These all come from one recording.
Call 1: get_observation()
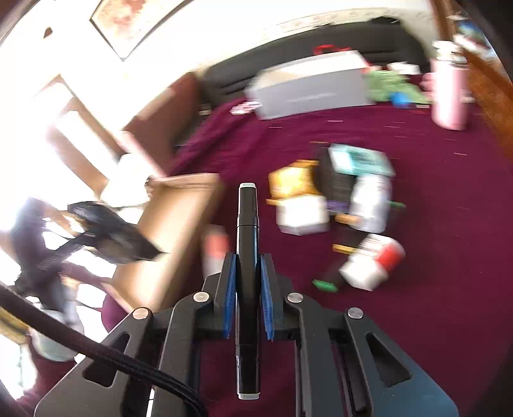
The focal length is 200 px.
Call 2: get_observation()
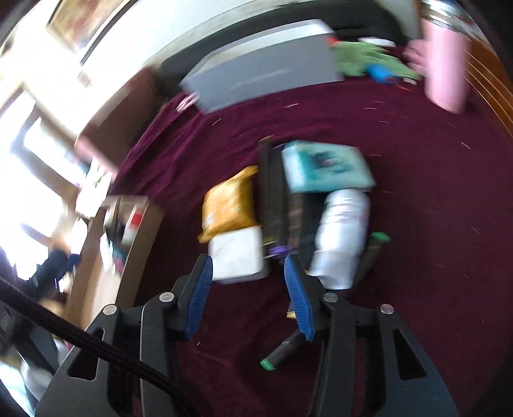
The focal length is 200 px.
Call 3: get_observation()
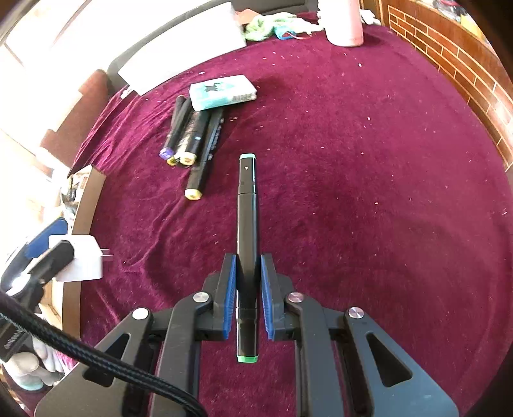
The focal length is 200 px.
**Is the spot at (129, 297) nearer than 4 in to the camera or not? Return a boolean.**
False

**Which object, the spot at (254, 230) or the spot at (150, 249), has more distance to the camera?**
The spot at (150, 249).

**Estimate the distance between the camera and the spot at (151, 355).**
2.1 in.

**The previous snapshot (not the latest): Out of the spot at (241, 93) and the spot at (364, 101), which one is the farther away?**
The spot at (241, 93).

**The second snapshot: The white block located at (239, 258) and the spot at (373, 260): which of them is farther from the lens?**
The white block located at (239, 258).

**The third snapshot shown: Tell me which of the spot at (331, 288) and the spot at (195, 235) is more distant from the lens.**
The spot at (195, 235).

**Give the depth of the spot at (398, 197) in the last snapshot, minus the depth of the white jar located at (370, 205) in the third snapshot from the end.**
-3.0 in.

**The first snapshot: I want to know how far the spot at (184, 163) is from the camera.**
20.4 in.

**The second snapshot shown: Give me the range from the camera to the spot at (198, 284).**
3.4 in.

